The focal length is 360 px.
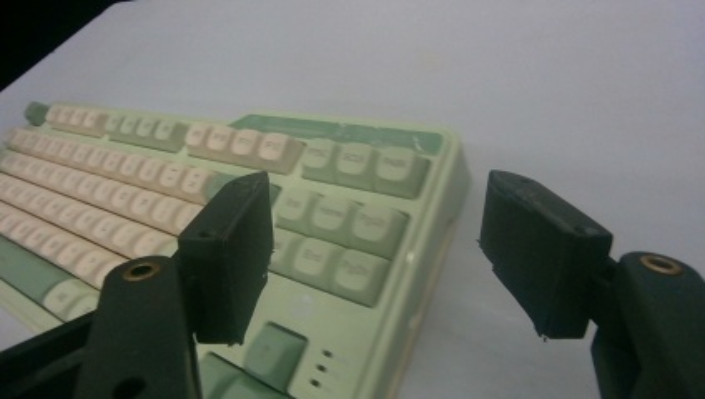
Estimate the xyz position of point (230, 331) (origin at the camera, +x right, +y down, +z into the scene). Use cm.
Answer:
(-2.6, 2.8, 7.7)

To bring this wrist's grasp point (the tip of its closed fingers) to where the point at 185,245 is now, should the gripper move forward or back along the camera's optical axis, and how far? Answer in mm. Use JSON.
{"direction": "back", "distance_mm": 41}

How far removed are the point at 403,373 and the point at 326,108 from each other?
171 mm

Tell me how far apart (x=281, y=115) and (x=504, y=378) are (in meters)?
0.162

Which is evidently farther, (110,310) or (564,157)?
(564,157)

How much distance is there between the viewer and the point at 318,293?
0.446 ft

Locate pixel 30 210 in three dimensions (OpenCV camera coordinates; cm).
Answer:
(-20.1, 0.7, 22.5)

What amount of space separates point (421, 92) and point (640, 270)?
7.11 inches

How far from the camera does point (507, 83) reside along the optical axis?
20.8 cm

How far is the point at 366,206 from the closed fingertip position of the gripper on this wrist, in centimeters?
2.9

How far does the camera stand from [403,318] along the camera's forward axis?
0.419 ft

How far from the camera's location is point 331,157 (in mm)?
160

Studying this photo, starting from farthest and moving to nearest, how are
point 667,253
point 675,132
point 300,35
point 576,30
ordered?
1. point 300,35
2. point 576,30
3. point 675,132
4. point 667,253

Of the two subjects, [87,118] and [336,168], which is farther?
[87,118]

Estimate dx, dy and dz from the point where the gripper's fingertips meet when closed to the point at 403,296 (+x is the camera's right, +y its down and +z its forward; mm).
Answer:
(9, 28, 15)

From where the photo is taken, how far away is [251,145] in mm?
181

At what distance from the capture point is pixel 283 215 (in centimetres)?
15.3

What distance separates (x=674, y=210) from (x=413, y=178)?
4.10 inches

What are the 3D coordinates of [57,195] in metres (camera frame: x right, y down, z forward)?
(-0.187, -0.002, 0.227)

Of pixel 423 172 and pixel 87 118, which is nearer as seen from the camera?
pixel 423 172

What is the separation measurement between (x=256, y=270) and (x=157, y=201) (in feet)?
0.414

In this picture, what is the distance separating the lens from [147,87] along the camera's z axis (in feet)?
1.143

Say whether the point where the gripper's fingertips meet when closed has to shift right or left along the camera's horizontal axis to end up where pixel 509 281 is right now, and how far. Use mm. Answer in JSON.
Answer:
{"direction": "right", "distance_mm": 29}

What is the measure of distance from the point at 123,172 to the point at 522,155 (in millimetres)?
220

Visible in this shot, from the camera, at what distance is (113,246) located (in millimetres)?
182

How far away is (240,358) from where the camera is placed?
0.131 m

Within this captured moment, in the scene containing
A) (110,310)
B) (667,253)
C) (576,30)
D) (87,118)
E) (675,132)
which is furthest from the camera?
(87,118)
